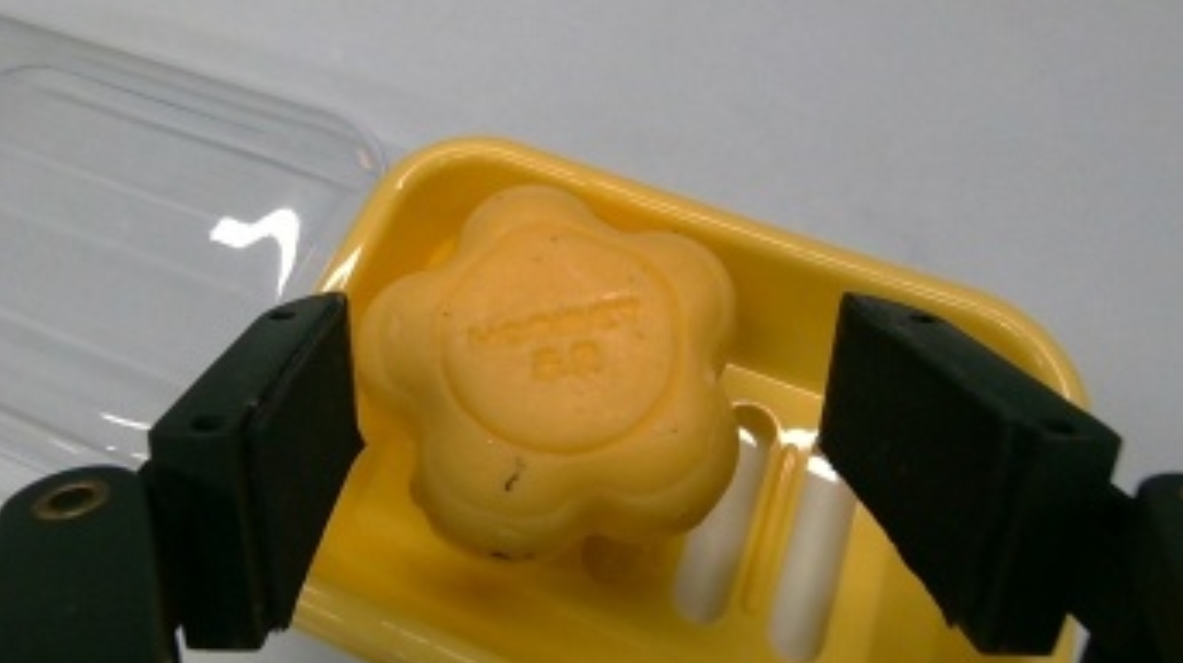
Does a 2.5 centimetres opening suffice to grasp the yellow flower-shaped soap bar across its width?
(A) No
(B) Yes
(A) No
